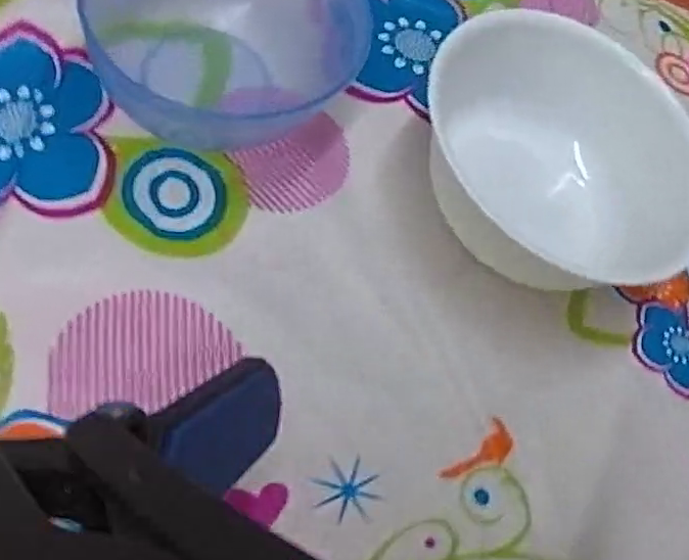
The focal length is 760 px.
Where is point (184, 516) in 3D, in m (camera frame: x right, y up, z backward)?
(-0.019, -0.026, -0.081)

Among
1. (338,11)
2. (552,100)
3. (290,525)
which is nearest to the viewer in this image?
(290,525)

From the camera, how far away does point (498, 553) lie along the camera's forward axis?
9.08 inches

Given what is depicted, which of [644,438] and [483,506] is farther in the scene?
[644,438]

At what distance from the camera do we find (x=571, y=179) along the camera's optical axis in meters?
0.310

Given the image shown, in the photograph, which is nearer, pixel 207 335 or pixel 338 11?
pixel 207 335

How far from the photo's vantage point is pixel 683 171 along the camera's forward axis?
0.272 m

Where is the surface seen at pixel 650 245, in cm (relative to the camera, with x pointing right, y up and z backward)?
(11.2, 1.2, -26.5)

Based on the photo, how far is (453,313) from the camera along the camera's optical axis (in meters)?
0.266

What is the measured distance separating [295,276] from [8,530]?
7.31 inches

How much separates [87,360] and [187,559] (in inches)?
6.28

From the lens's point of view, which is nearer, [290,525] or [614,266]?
[290,525]

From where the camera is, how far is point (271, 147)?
273 mm

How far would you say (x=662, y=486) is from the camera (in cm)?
25.6

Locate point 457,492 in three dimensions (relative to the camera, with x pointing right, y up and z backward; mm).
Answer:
(34, -68, -237)

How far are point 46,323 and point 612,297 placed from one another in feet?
0.686

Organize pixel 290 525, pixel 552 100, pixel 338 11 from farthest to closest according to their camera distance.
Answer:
pixel 552 100 → pixel 338 11 → pixel 290 525

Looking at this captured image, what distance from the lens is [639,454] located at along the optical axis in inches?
10.23

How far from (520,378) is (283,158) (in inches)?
4.52

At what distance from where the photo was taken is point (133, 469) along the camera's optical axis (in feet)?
0.297

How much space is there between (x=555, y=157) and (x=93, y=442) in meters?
0.257

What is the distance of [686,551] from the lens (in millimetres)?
247
